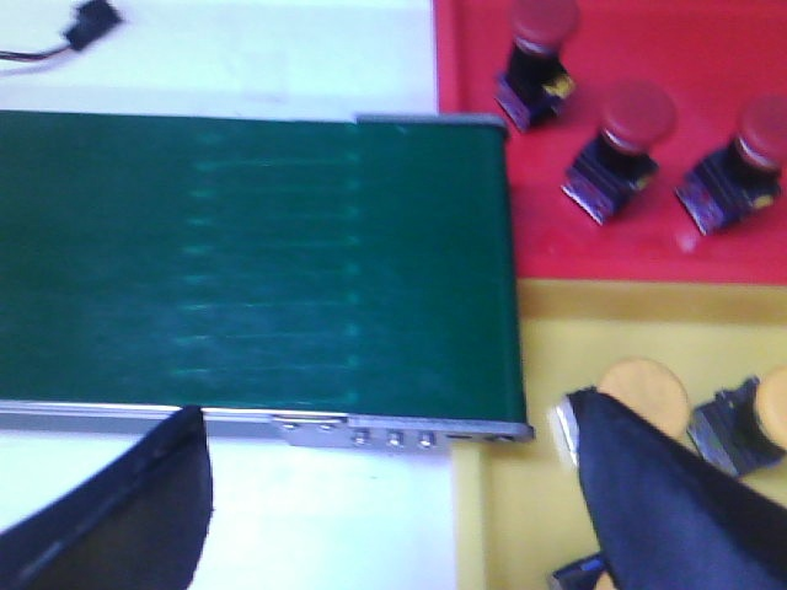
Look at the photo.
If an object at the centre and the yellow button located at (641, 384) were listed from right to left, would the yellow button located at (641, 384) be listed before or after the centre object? before
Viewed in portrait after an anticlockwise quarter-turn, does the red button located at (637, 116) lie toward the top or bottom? top
